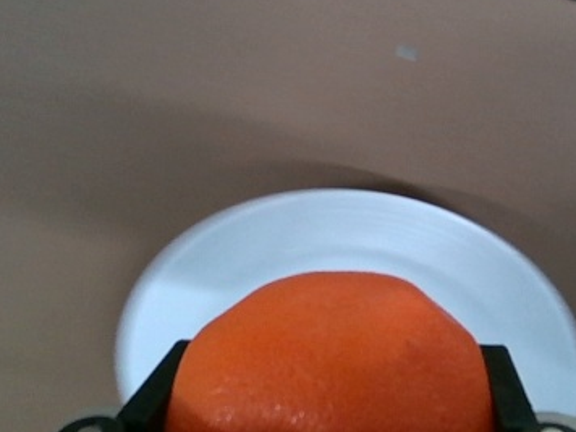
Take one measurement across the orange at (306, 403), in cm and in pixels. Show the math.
Physical size ≈ 6.3 cm
Edges: (170, 403), (491, 403)
Apparent size = 491 - 170 = 321 px
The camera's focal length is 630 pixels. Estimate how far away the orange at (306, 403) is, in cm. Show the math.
Distance from the camera = focal length * physical size / apparent size = 630 * 6.3 / 321 = 12.4 cm
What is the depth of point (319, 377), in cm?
11.7
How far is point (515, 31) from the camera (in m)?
0.260
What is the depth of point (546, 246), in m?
0.295
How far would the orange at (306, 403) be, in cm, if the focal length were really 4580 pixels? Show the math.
Distance from the camera = focal length * physical size / apparent size = 4580 * 6.3 / 321 = 89.9 cm
